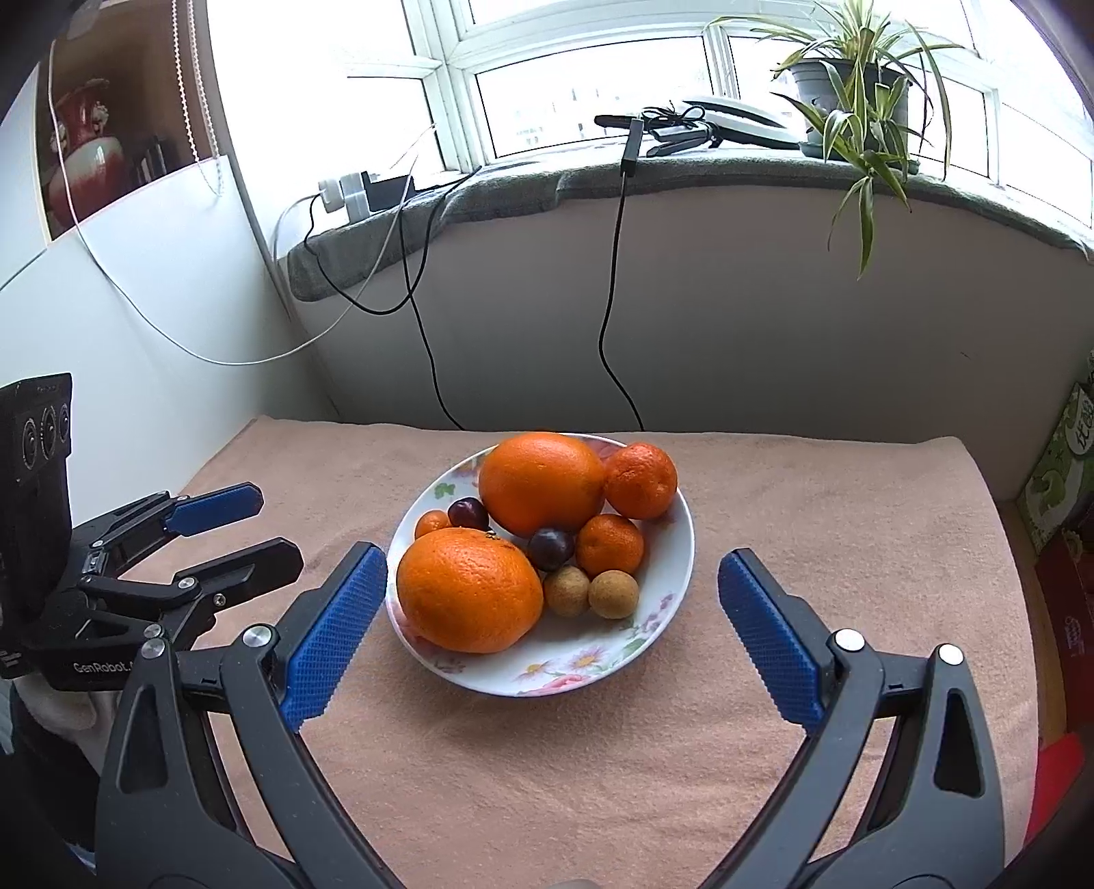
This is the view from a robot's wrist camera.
Please give distance of the pink cloth seen at (632, 779) from the floral plate seen at (560, 656). (in metres) No need to be exact. -> 0.07
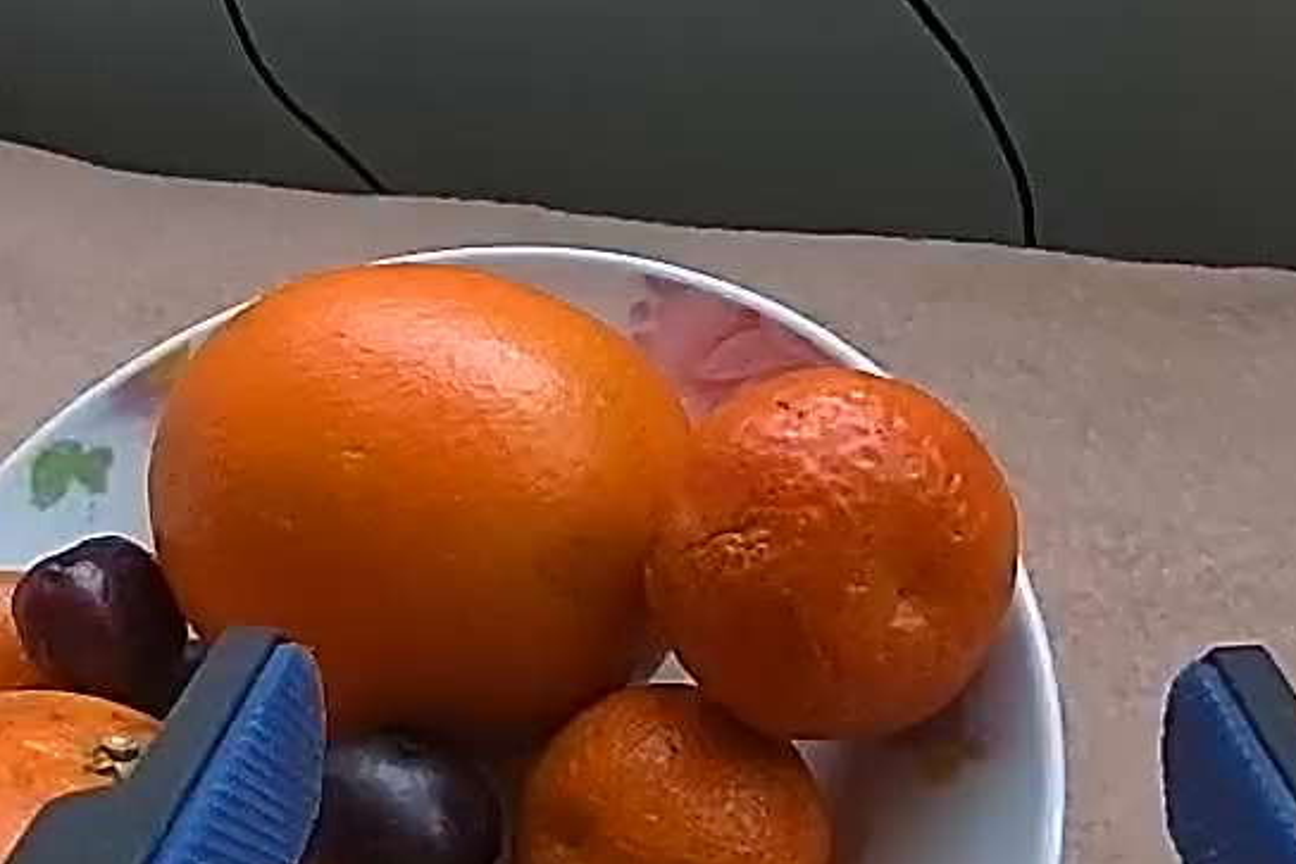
Please give distance of the large orange seen at (835, 546) from the dark red fruit seen at (94, 610). (in metres) No need to be exact. -> 0.10
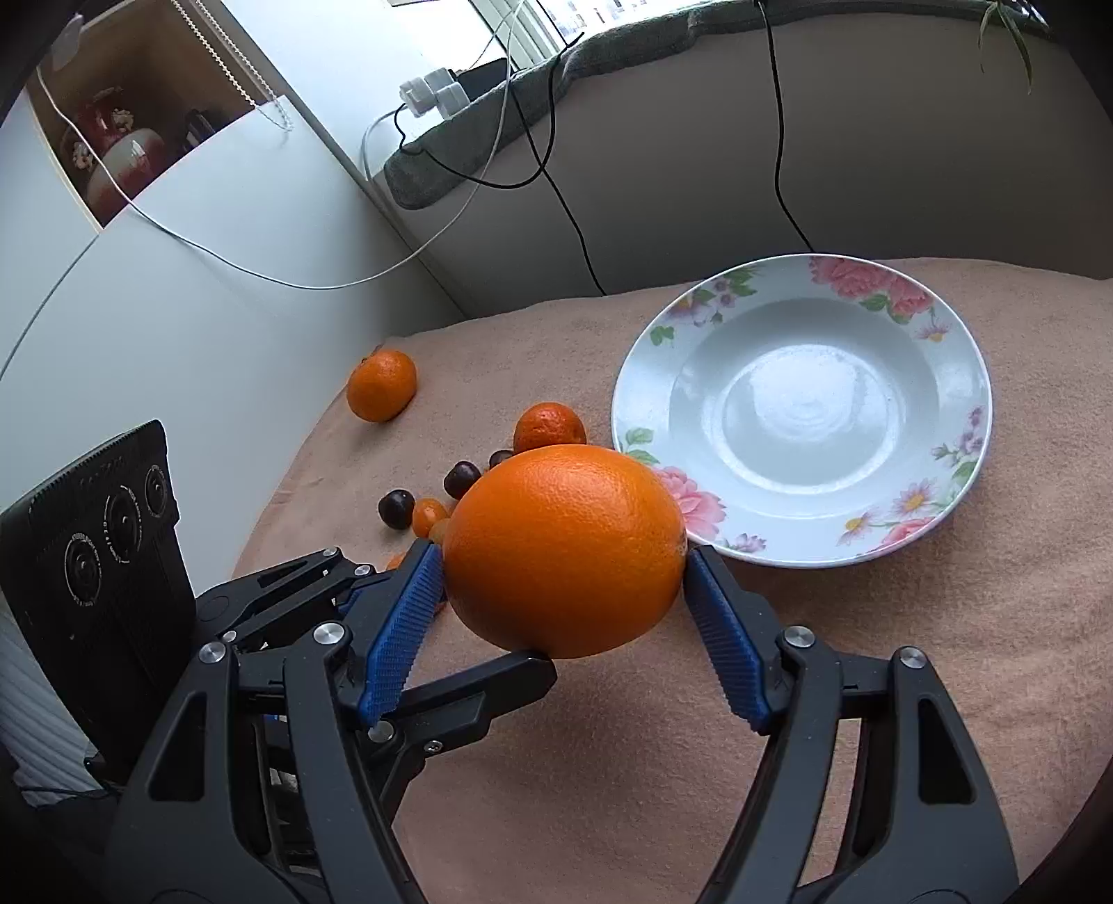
Please give distance of the floral white ceramic plate seen at (809, 403) from the pinkish-beige fleece cloth seen at (609, 792). (in metres) No need to be exact. -> 0.19
